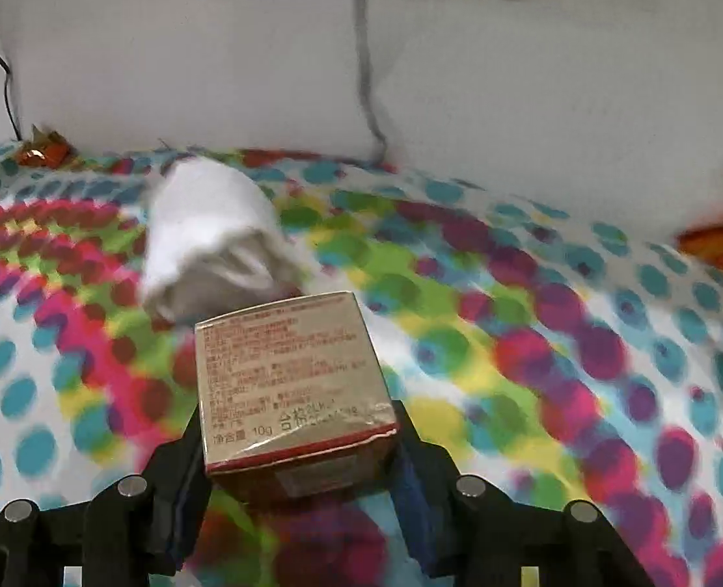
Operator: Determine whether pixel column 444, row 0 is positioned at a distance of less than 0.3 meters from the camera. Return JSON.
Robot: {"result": true}
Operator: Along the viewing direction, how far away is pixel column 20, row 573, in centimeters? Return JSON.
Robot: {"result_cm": 3.6}
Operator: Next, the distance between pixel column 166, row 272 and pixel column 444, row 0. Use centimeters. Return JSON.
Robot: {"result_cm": 17.6}
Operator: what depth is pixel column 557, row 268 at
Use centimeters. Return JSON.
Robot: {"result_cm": 18.0}
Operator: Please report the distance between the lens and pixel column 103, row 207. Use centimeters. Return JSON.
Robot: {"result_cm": 21.8}
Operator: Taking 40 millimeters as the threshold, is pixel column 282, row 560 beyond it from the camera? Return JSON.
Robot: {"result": true}
